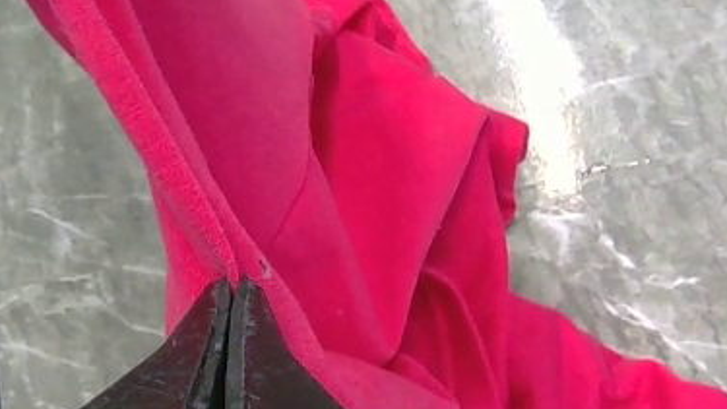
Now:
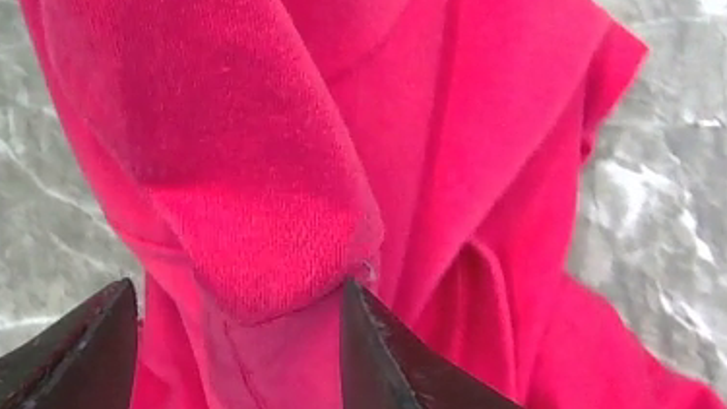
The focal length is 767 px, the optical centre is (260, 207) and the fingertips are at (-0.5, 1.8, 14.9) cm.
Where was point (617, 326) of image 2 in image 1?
[572, 330]
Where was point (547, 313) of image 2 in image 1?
[508, 325]
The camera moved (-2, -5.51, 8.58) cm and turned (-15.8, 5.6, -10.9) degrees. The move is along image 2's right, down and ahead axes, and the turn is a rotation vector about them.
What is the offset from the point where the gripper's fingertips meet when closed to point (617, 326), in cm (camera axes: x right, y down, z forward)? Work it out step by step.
In image 1: (572, 330)
Lens distortion: small
With the camera's turn undone = (572, 330) rotated by (15.8, -5.6, 10.9) degrees = (476, 165)
Parallax in y = 165 - 326 = -161 px
Pixels from centre = 165 - 207 = -42 px
Depth = (focal length · move down - pixels from centre · move ahead) / parallax = (767 · (-5.51) - (-42) · 8.58) / (-161) = (-4226.17 - (-360.36)) / (-161) = -3865.81 / (-161) = 24.0 cm
Right of the camera ≈ 11.3 cm
Down from the camera ≈ 3.8 cm
From the fingertips = (right, down, depth) - fingertips = (11.3, 3.8, 24.0) - (-0.5, 1.8, 14.9) = (11.8, 2.0, 9.1) cm
Between the fingers? no
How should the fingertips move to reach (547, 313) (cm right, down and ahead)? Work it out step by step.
In image 1: (508, 325)
Lens distortion: small
With the camera's turn undone = (508, 325) rotated by (15.8, -5.6, 10.9) degrees = (419, 149)
Parallax in y = 149 - 313 = -164 px
Pixels from centre = 149 - 207 = -58 px
Depth = (focal length · move down - pixels from centre · move ahead) / parallax = (767 · (-5.51) - (-58) · 8.58) / (-164) = (-4226.17 - (-497.64)) / (-164) = -3728.53 / (-164) = 22.7 cm
Right of the camera = (x - centre x) · depth / focal length = (547 - 260) · 22.7 / 767 = 8.5 cm
Down from the camera = (y - centre y) · depth / focal length = (313 - 207) · 22.7 / 767 = 3.1 cm
From the fingertips = (right, down, depth) - fingertips = (8.5, 3.1, 22.7) - (-0.5, 1.8, 14.9) = (9.0, 1.3, 7.8) cm
Between the fingers? no
